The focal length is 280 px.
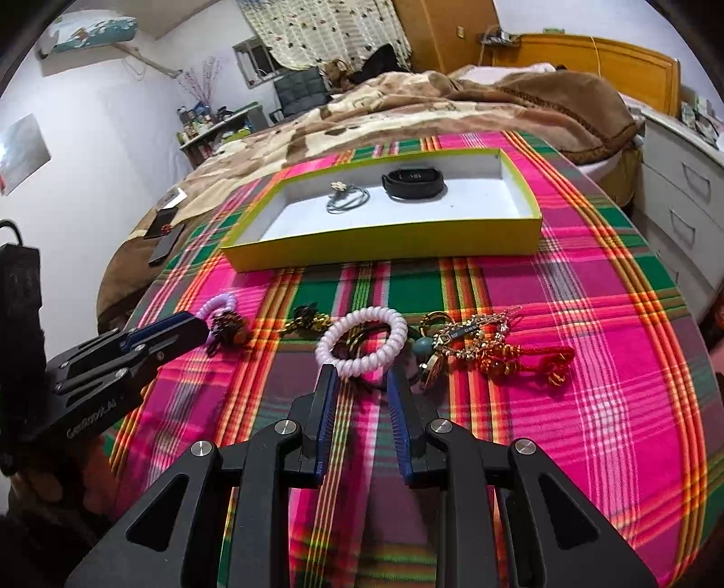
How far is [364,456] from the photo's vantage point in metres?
0.123

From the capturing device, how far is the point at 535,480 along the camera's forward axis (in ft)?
0.165

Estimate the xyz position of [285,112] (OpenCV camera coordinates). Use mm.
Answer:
(-678, -1724, 2025)

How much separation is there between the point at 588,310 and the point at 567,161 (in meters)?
0.269

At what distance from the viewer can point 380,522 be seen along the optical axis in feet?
0.321

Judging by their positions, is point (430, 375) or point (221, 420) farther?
point (221, 420)

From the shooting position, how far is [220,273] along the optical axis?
0.281m

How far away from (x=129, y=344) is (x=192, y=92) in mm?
3012

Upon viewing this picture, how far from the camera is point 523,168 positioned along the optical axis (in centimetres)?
26.8

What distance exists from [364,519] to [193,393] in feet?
0.505

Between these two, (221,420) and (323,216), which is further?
(323,216)

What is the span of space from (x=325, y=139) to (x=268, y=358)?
2.623ft

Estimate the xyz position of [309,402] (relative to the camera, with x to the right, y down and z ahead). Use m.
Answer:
(-0.018, 0.035, 0.094)

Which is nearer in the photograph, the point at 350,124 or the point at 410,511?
the point at 410,511

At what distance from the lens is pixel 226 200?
1.549 feet

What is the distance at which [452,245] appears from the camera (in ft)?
0.622

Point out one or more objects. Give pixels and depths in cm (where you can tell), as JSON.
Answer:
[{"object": "black band", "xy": [413, 182]}, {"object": "pale pink coil tie", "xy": [362, 339]}, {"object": "grey ring bracelet", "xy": [346, 199]}, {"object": "dark beaded bracelet", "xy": [226, 326]}, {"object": "yellow-walled tray", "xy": [385, 244], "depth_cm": 20.3}]

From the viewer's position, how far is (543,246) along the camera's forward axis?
0.593 ft
